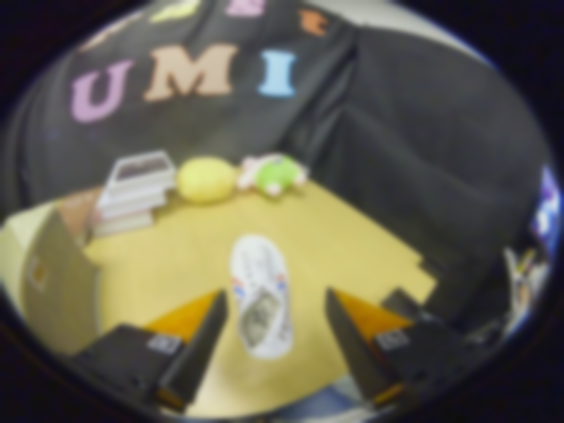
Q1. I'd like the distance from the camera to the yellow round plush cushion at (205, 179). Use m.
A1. roughly 0.483 metres

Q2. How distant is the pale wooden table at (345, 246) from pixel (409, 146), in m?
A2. roughly 0.773 metres

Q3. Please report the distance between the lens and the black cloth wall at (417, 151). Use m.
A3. roughly 0.756 metres

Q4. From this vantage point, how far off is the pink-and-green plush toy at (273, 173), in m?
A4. roughly 0.564 metres

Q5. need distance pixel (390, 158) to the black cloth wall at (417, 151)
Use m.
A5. roughly 0.169 metres

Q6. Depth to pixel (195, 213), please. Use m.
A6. roughly 0.471 metres

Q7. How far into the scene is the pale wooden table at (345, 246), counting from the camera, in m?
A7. roughly 0.419 metres

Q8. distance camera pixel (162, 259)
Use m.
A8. roughly 0.321 metres

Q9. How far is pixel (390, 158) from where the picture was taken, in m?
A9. roughly 0.888 metres

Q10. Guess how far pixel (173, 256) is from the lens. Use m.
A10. roughly 0.336 metres

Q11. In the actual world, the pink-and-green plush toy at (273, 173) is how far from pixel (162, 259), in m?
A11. roughly 0.396 metres

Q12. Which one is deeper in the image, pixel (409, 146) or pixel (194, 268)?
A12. pixel (409, 146)

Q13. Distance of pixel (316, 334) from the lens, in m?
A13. roughly 0.226 metres

